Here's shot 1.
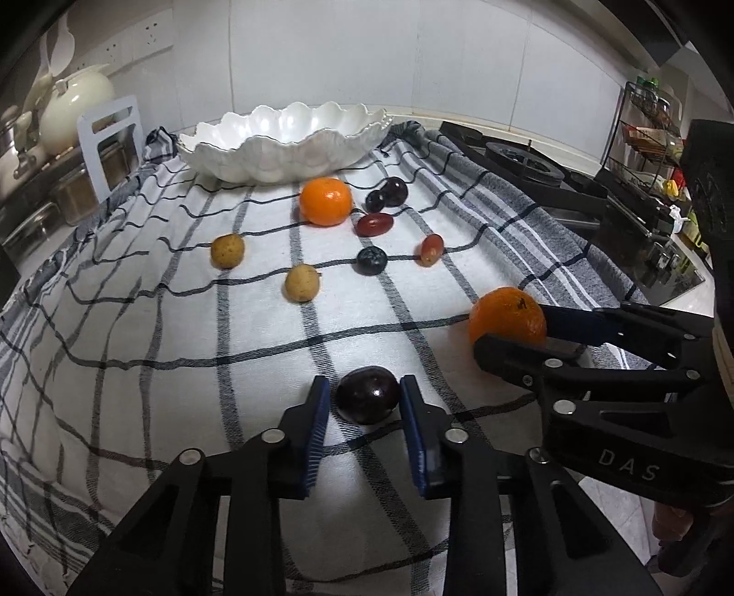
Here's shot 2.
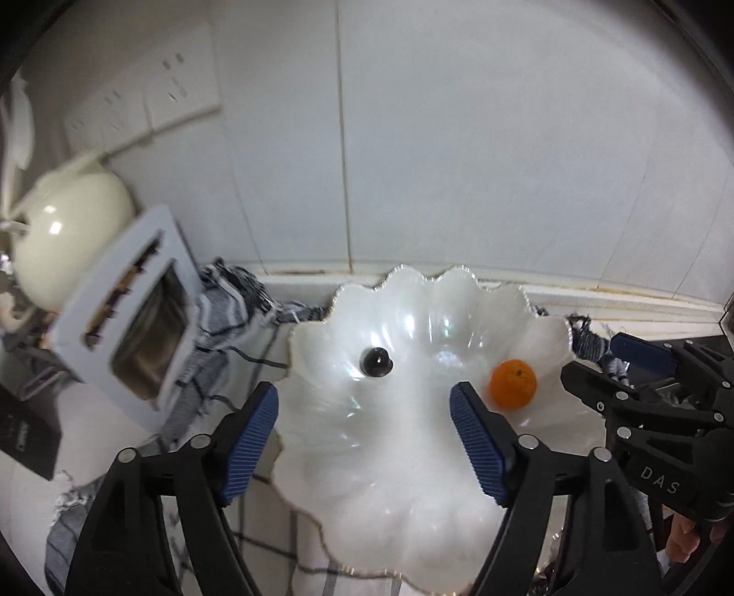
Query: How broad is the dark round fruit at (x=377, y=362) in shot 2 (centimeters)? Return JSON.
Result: {"result_cm": 3.0}
